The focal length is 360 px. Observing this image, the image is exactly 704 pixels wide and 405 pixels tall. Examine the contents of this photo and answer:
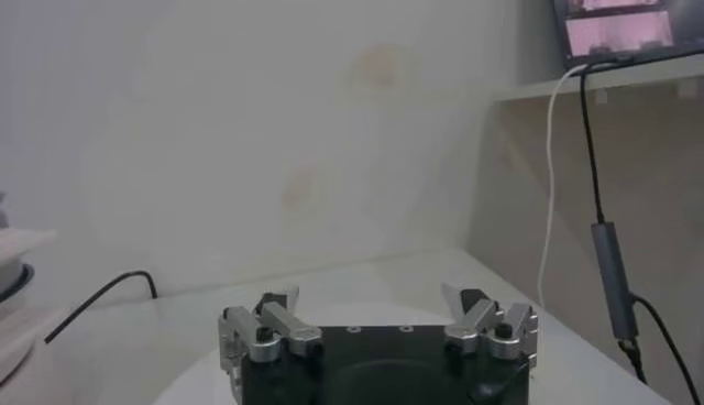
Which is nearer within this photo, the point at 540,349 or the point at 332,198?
the point at 540,349

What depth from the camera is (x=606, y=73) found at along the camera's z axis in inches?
14.84

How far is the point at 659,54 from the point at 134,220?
843 millimetres

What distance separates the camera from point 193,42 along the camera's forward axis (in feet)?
1.77

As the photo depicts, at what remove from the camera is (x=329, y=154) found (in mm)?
603

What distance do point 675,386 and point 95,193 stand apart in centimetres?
119.5

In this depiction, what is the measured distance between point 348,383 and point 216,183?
1.689 feet

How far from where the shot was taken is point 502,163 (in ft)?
2.15

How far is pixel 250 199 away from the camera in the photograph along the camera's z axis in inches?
23.49

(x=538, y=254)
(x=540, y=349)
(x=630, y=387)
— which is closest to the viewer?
(x=630, y=387)

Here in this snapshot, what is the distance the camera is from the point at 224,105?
56.3 centimetres

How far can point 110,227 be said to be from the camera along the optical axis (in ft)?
1.87

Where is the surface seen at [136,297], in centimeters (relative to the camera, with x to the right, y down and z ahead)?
(-36.0, 14.6, 59.3)

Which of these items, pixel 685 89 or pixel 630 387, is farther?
pixel 685 89

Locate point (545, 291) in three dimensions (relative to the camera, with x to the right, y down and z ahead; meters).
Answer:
(0.376, 0.162, 0.713)

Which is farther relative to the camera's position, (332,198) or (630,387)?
(332,198)

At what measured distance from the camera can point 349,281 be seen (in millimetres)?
572

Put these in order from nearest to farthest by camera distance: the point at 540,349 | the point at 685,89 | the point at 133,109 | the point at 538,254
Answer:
the point at 540,349, the point at 685,89, the point at 133,109, the point at 538,254

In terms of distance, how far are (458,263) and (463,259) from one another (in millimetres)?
17

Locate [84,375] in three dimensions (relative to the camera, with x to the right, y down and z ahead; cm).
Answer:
(-31.2, 19.2, 41.3)

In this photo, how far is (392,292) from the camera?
0.52m

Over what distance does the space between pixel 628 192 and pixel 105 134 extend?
92.1 cm

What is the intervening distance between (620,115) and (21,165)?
1.00 meters
